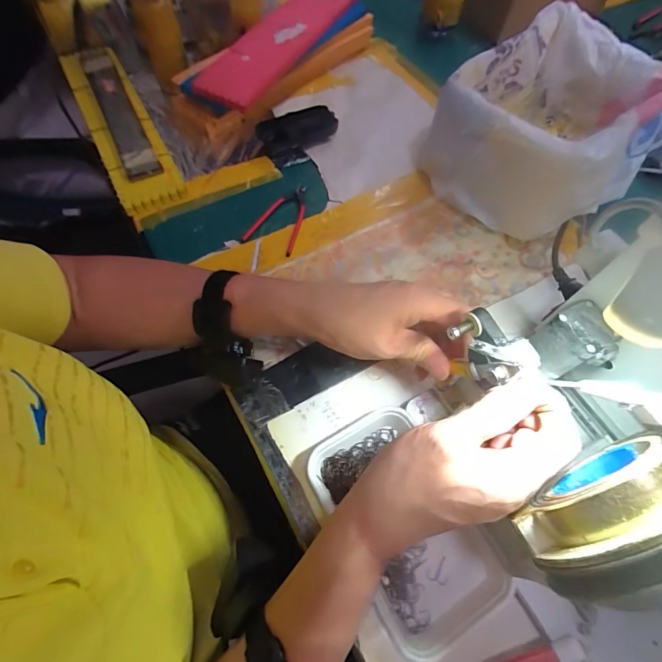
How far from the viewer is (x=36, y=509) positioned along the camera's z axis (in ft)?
0.722

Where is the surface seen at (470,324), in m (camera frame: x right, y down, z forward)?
(0.104, -0.005, 0.288)

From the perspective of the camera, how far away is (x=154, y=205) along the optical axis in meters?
0.496

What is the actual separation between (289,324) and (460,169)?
12.93 inches

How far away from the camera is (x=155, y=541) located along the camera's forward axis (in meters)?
0.305

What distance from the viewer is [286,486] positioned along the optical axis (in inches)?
13.88

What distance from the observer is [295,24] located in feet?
2.060

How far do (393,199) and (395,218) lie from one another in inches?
1.47

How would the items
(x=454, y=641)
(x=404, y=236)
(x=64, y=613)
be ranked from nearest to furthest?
(x=64, y=613) < (x=454, y=641) < (x=404, y=236)

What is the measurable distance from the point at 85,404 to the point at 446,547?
31.9 cm

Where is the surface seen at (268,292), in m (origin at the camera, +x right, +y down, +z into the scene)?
(-0.055, -0.034, 0.337)

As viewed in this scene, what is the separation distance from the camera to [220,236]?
0.484m

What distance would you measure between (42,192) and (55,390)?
86.3 centimetres

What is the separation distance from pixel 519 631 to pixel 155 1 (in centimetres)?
84.5

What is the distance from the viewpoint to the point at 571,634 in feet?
0.968

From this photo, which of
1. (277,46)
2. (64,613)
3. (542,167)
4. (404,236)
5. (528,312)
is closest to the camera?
(64,613)

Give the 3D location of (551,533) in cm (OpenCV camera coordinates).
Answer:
(12.3, 11.3, 21.6)

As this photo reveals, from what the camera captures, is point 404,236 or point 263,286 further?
point 404,236

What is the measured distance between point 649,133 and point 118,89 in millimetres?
742

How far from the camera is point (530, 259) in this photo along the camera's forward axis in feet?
1.664

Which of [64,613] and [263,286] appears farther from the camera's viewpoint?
[263,286]

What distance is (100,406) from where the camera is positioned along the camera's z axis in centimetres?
30.8
